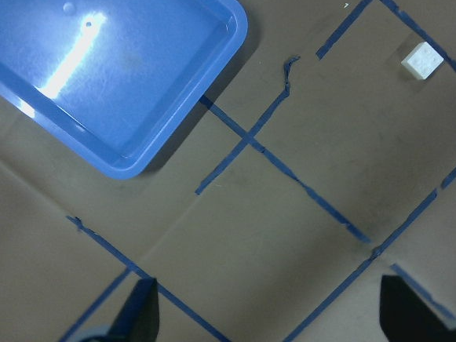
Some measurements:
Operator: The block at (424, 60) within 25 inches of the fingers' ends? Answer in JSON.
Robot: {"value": true}
